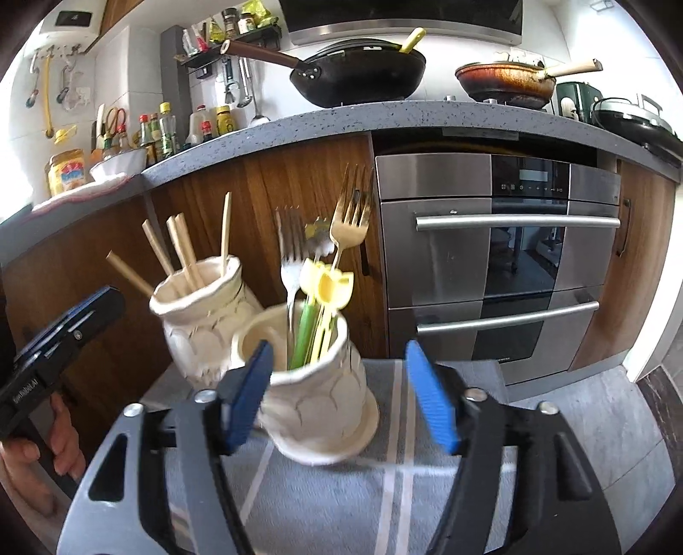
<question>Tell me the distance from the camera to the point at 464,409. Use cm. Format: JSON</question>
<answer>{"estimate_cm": 7.1}</answer>
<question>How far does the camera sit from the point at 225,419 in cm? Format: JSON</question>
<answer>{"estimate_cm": 6.5}</answer>
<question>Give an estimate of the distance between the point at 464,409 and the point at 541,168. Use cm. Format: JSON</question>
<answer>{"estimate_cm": 48.5}</answer>
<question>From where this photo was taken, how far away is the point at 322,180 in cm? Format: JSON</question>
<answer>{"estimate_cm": 40.6}</answer>
